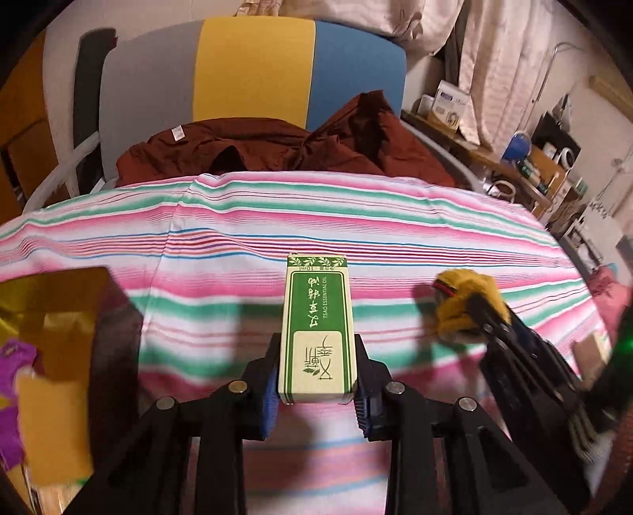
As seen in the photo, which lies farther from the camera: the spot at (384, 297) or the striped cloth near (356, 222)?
the striped cloth near (356, 222)
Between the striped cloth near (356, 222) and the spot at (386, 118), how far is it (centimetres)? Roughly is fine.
51 centimetres
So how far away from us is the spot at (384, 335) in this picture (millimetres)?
184 millimetres
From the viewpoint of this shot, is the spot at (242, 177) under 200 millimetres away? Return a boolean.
false
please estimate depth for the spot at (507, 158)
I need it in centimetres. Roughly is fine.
122 centimetres
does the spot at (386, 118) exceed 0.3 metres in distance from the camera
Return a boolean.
true
